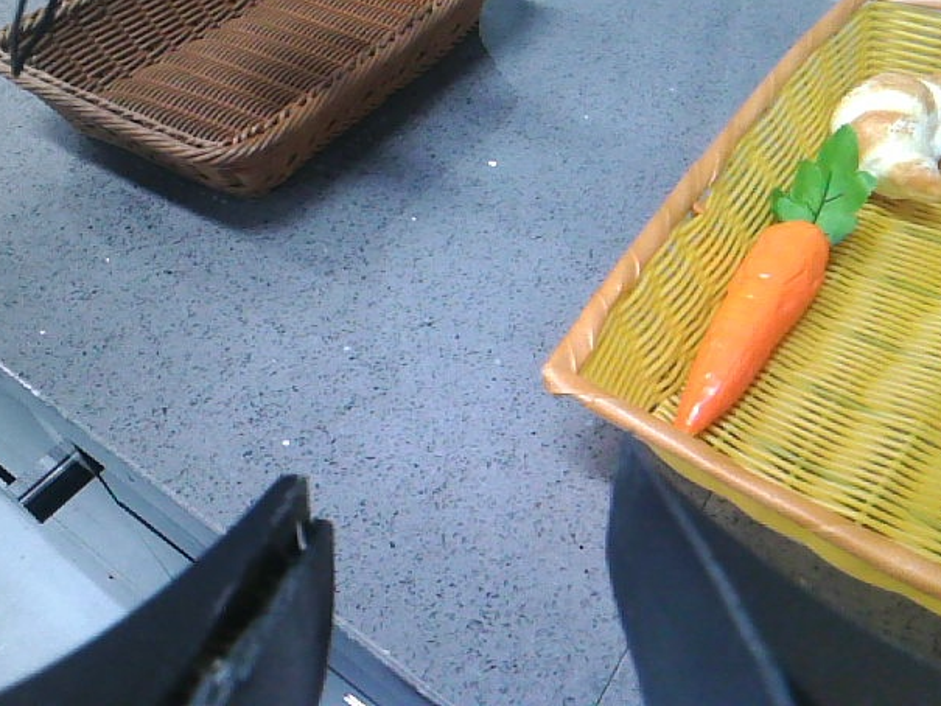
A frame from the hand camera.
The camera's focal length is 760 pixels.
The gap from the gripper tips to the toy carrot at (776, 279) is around 30.3 centimetres.
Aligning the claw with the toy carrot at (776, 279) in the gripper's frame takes 15.3 centimetres to the right and 4.3 centimetres down.
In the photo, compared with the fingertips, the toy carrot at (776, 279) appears higher.
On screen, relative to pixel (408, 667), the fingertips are higher.
